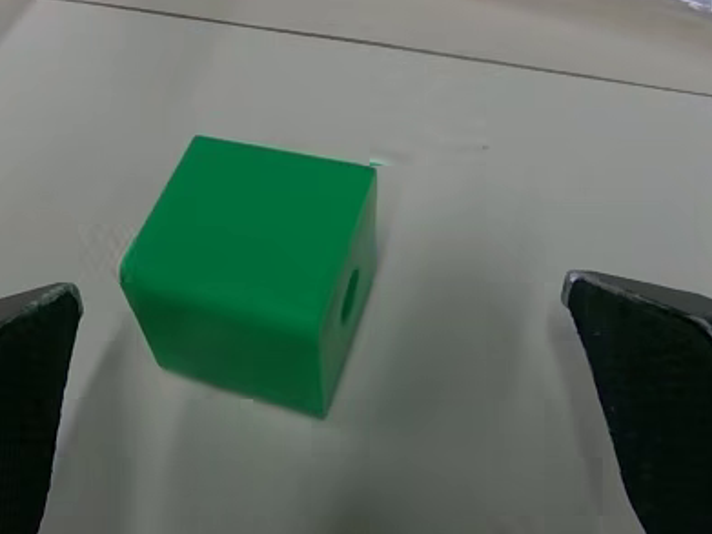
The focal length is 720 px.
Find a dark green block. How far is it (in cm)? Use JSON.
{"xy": [254, 274], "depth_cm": 9.4}
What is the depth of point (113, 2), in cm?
18.9
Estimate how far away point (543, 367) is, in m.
0.11
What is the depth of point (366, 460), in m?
0.10
